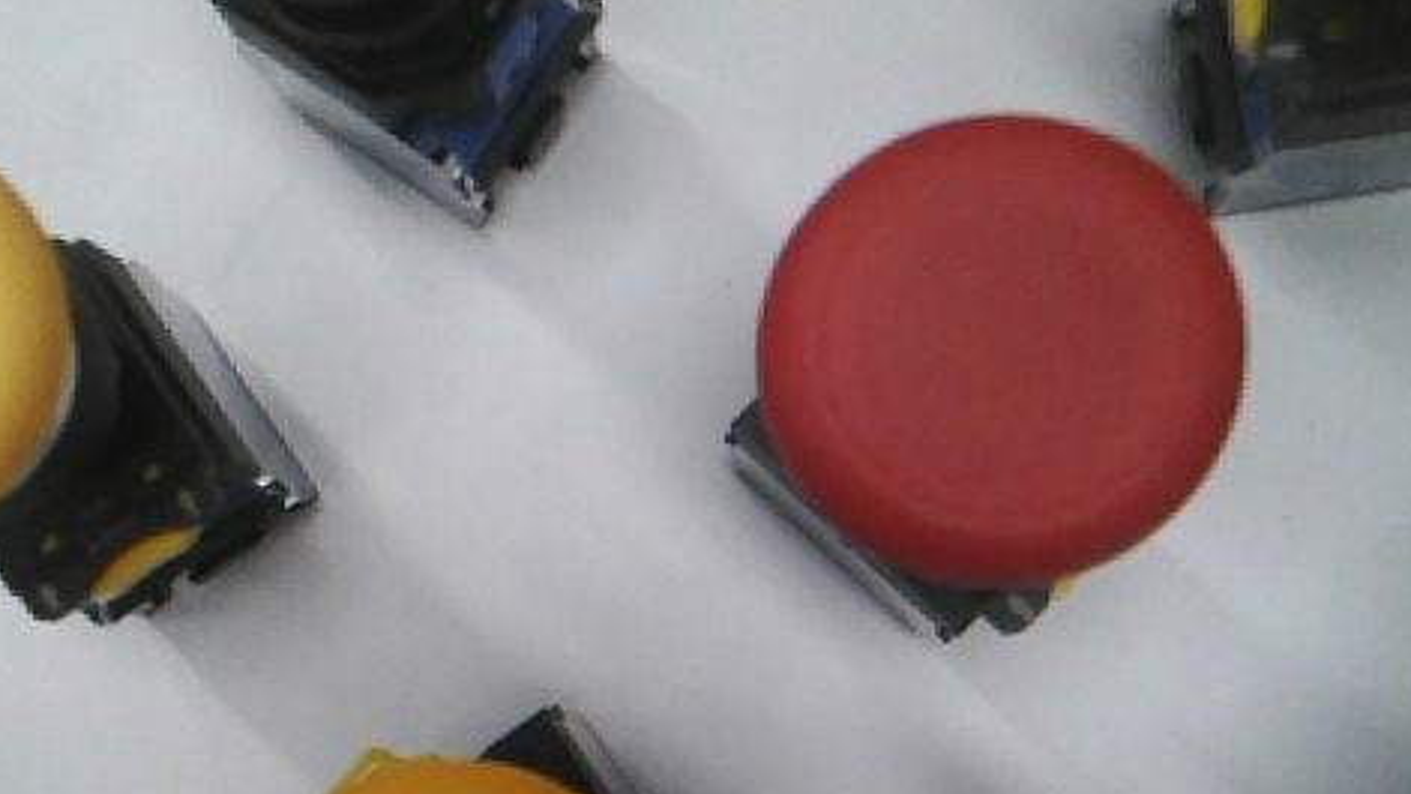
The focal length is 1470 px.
the red button at [1002, 337] width (real) - 38 mm
